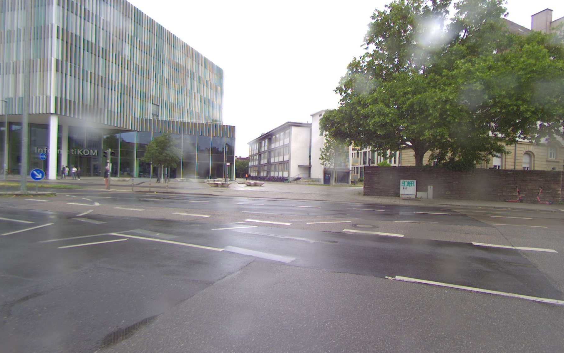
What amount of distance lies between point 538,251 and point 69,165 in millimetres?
61561

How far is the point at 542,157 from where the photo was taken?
3664 cm

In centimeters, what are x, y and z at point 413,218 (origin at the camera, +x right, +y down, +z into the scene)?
(405, 125, 941)

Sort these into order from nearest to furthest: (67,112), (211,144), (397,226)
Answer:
(397,226), (67,112), (211,144)

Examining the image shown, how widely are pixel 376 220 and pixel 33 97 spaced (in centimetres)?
4871

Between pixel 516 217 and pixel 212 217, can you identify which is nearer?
pixel 212 217

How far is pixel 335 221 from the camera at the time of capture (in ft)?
28.1

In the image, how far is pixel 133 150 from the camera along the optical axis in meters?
53.9

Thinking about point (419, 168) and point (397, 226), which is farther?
point (419, 168)

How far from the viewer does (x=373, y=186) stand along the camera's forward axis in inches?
970

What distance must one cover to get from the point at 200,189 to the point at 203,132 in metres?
35.9

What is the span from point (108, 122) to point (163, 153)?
20.4m

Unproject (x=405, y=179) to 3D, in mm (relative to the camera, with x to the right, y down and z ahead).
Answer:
(9578, 180, 23633)

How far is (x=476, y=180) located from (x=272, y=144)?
51818 millimetres

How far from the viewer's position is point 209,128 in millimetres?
57521

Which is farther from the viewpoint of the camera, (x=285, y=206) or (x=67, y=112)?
(x=67, y=112)

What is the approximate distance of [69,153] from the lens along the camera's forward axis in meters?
52.4

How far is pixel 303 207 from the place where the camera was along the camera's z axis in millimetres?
11745

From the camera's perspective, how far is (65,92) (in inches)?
1650

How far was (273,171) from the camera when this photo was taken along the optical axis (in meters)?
70.6

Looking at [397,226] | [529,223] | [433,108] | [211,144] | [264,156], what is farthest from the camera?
[264,156]

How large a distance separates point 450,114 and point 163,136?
3039 cm

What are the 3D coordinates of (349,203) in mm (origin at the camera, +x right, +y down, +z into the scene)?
(3273, 1266, 14948)
